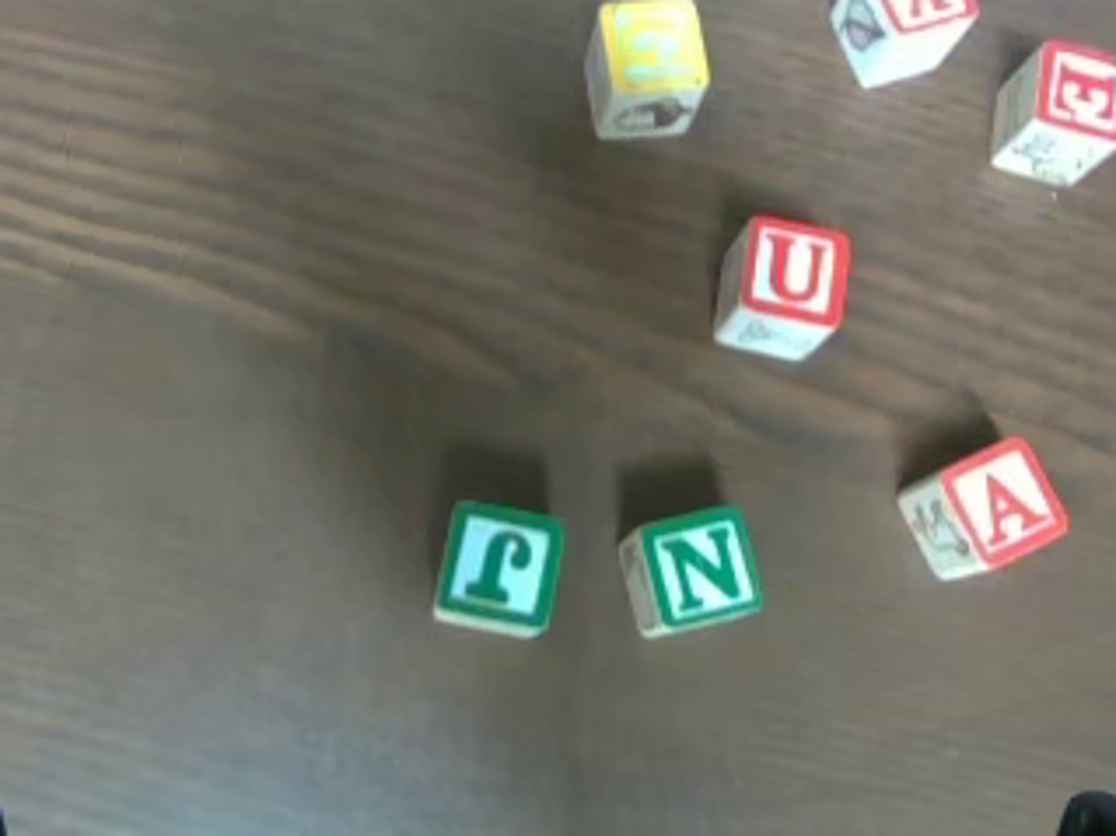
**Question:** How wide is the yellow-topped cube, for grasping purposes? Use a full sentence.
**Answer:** The physical width of the yellow-topped cube comes out to 3.6 cm.

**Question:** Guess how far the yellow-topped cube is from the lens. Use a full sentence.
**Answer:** The camera sees the yellow-topped cube at a depth of 34.6 cm.

